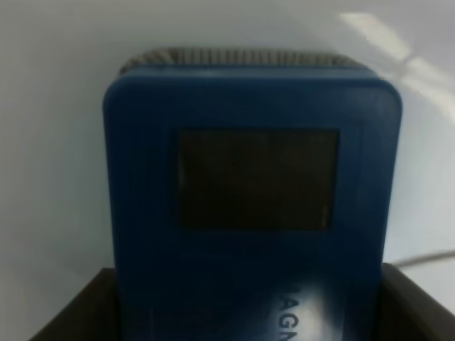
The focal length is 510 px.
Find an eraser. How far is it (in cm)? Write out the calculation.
Position in the image: (251, 195)
Edges: (112, 224), (386, 224)
Apparent span = 386 − 112 = 274 px
Real span ≈ 5.5 cm
Depth = focal length × real span ÷ apparent span = 510 × 5.5 ÷ 274 = 10.2 cm
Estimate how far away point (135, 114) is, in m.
0.10
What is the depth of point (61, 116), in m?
0.13
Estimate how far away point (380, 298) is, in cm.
10.8
